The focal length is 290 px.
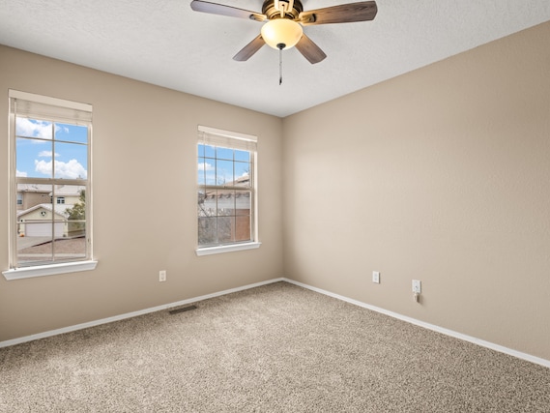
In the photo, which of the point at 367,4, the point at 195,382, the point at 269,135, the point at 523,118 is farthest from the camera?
the point at 269,135

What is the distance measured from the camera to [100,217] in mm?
2819

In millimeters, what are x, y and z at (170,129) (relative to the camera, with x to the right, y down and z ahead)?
(-1224, -904, 3321)

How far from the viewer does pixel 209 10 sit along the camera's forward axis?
169 centimetres

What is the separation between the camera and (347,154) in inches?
143

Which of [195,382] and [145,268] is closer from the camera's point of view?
[195,382]

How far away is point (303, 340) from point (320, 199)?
1.92 metres

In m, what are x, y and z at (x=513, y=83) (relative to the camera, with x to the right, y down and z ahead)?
(1.90, -0.98, 2.40)

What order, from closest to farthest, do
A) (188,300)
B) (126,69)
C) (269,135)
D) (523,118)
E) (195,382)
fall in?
1. (195,382)
2. (523,118)
3. (126,69)
4. (188,300)
5. (269,135)

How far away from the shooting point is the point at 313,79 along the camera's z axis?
124 inches

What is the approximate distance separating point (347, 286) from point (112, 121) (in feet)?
10.7

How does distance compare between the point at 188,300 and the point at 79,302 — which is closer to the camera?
the point at 79,302

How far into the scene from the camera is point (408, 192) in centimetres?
306

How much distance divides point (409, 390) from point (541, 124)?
2.17 m

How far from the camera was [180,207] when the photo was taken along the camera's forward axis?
3.41 m

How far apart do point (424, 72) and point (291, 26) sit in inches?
68.7

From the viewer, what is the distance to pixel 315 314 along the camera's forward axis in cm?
318

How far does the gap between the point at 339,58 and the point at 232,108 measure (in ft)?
5.52

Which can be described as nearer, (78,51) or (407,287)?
(78,51)

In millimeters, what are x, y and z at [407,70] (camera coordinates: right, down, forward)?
(1328, -1374, 2975)

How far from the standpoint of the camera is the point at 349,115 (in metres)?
3.59

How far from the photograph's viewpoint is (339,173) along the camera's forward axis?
3712mm

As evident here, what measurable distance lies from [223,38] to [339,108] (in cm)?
183
